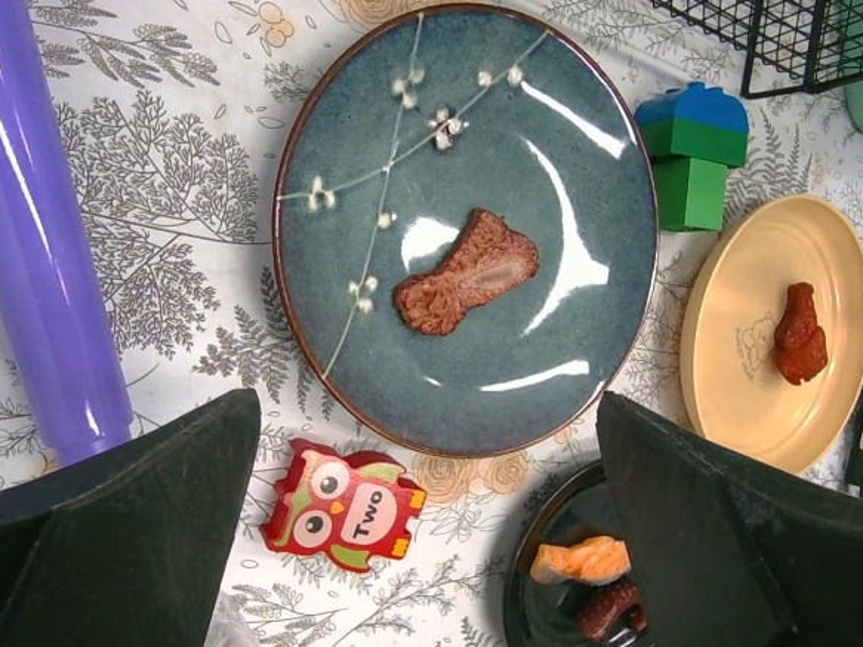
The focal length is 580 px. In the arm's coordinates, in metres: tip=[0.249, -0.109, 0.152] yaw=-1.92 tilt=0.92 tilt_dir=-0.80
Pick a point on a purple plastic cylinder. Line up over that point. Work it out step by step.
Purple plastic cylinder: at (39, 228)
Going straight down, the gripper lands at: (307, 362)
Gap right in the image ≈ -0.092 m
Gap up in the image ≈ 0.050 m
Image right, in the arm's axes = (cos(yaw), sin(yaw)) = (cos(-1.92), sin(-1.92)) = (-0.342, -0.940)
Image up, in the arm's axes = (-sin(yaw), cos(yaw)) = (0.940, -0.342)
Move = gap right × image right + gap up × image up = -0.092 × (-0.342, -0.940) + 0.050 × (0.940, -0.342) = (0.078, 0.069) m
Target = tip + move = (0.249, -0.109) + (0.078, 0.069) = (0.327, -0.040) m
Length of the move = √(0.078² + 0.069²) = 0.104 m
Lined up to begin with (within 0.02 m)? 0.104 ≥ 0.02, so no
